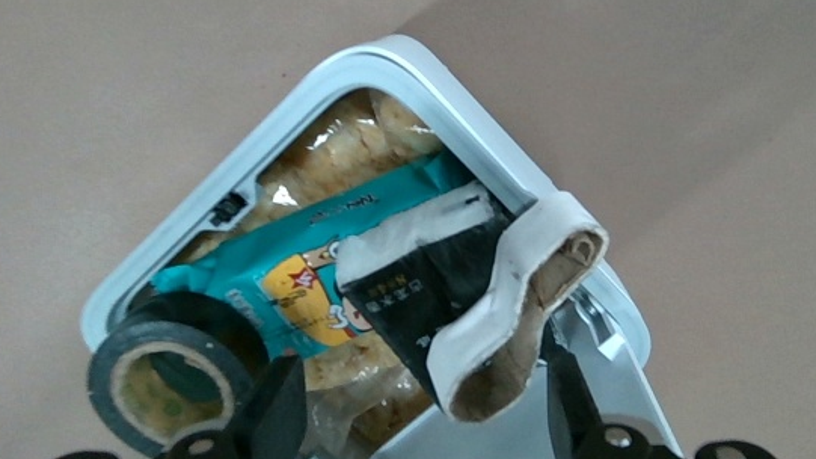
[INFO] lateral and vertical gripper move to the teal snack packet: Left by 53 mm; up by 19 mm
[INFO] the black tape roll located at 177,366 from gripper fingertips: 92 mm
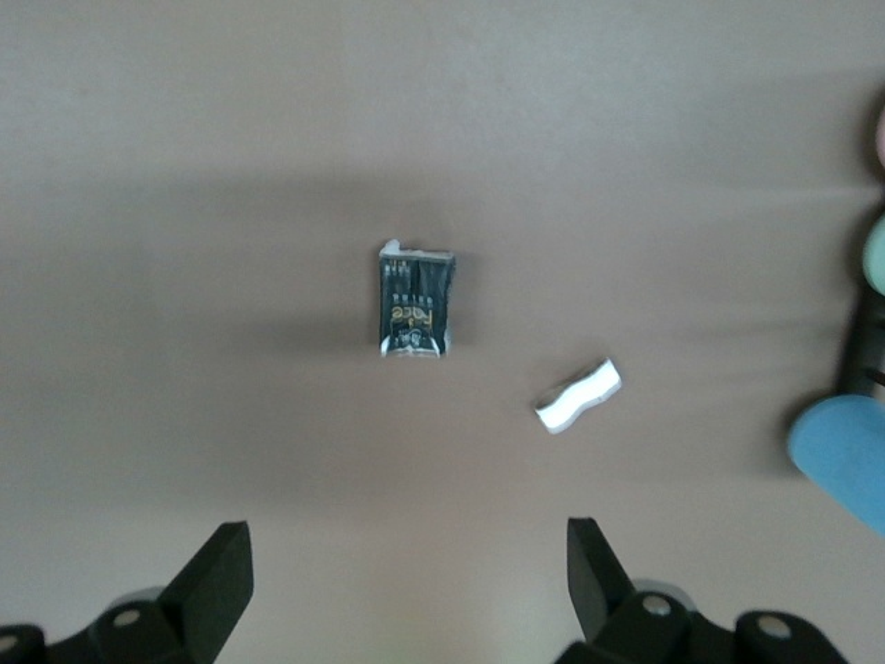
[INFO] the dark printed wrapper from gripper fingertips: 234 mm
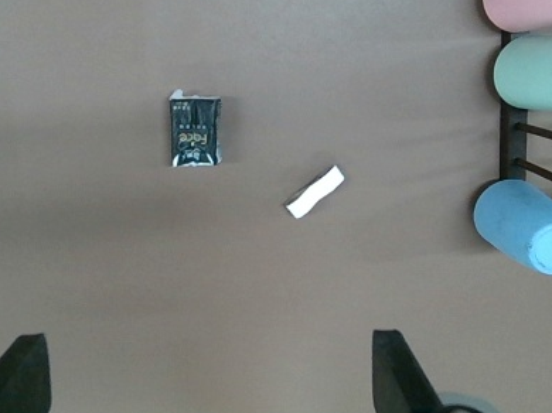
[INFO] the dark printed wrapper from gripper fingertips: 420 mm
